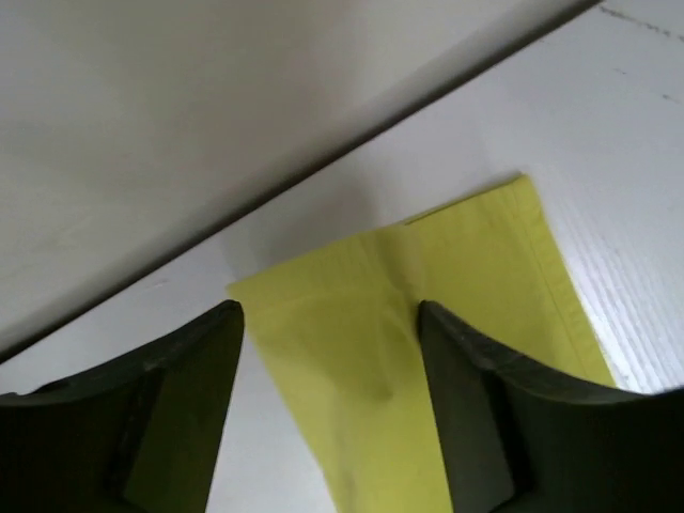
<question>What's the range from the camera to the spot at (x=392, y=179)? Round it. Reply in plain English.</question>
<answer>The spot at (x=392, y=179) lies at roughly 26 centimeters from the camera.</answer>
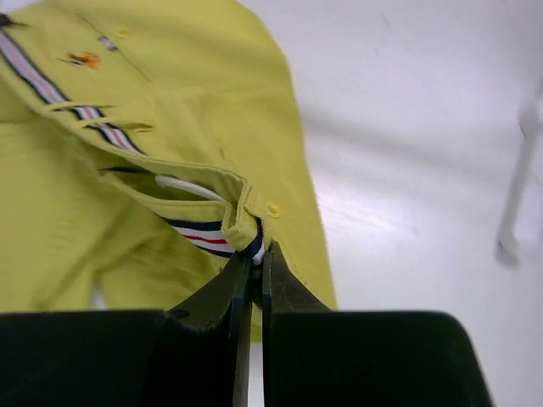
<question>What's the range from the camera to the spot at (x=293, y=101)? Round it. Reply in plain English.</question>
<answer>The spot at (x=293, y=101) lies at roughly 38 centimeters from the camera.</answer>
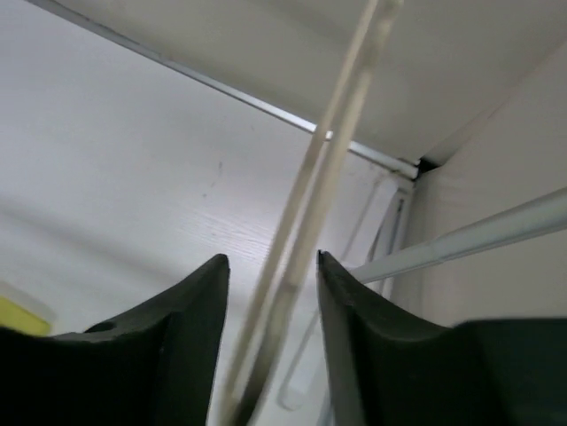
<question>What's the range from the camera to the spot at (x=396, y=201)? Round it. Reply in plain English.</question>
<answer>The spot at (x=396, y=201) lies at roughly 58 centimeters from the camera.</answer>
